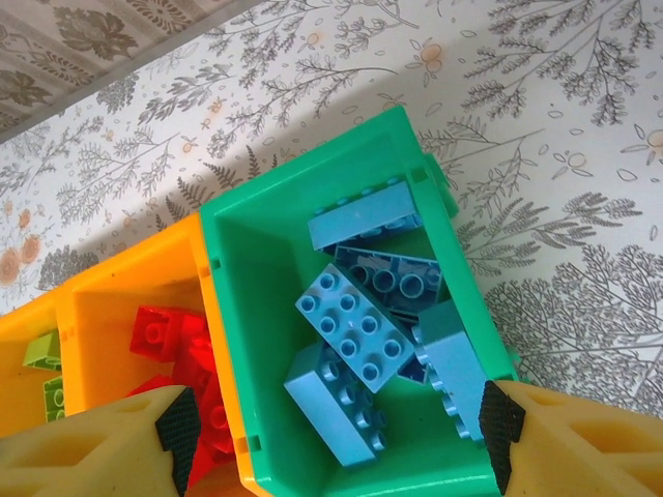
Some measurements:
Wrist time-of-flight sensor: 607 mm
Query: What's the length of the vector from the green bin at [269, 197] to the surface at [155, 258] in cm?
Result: The distance of the green bin at [269, 197] from the surface at [155, 258] is about 8.7 centimetres.
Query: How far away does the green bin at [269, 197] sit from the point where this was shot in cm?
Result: Looking through the camera, the green bin at [269, 197] is about 20.9 centimetres away.
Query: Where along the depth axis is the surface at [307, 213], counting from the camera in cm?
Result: The distance between the lens and the surface at [307, 213] is 24.4 centimetres.
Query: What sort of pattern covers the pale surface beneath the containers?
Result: It has a botanical print of grey leafy sprigs with small orange-toned flowers or berries.
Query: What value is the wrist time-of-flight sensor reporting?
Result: The wrist time-of-flight sensor is reporting 607 mm.
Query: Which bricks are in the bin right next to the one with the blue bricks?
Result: The red bricks
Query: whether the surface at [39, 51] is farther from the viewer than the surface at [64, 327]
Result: Yep
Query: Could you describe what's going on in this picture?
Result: Colourful plastic bins sit side by side on a pale surface printed with plants, and they hold toy building bricks sorted by colour. Blue bricks fill the bin in the middle, with red and lime green ones in the bins to the left. Two yellow gripper fingers with dark pads reach in from the bottom corners.
